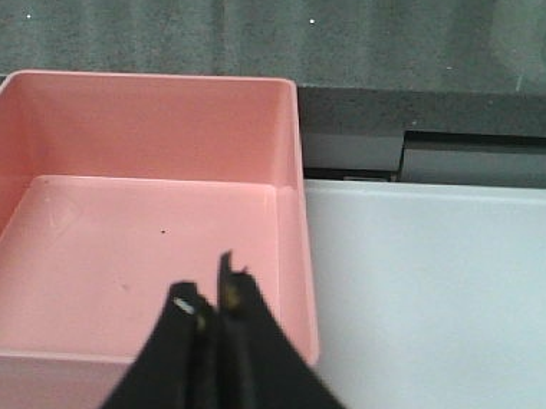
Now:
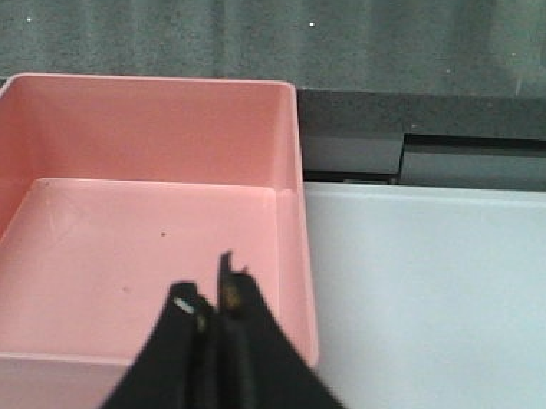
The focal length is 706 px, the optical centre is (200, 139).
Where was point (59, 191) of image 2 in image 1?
[58, 188]
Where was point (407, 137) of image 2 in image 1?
[408, 133]
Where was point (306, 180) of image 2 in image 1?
[307, 177]
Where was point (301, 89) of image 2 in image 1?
[301, 86]
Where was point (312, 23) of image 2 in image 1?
[312, 20]
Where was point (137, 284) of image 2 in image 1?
[137, 282]
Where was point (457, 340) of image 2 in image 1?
[458, 338]
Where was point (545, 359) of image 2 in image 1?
out of view
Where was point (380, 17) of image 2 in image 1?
[380, 14]
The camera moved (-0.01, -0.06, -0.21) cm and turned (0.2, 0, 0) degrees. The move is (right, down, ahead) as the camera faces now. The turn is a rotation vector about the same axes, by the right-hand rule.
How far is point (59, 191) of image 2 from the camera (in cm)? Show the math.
Same point in image 1: (58, 188)
Lens distortion: small
Without the rotation = (58, 188) rotated by (-0.2, 0, 0) degrees = (58, 190)
Disparity in x = 58 - 59 = -1 px, too small to triangulate
Depth: about 61.9 cm
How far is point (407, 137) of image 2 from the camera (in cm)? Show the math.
Same point in image 1: (408, 133)
Lens distortion: small
Without the rotation = (408, 133) rotated by (-0.2, 0, 0) degrees = (408, 135)
Disparity in y = 135 - 137 = -2 px, too small to triangulate
Depth: about 62.8 cm
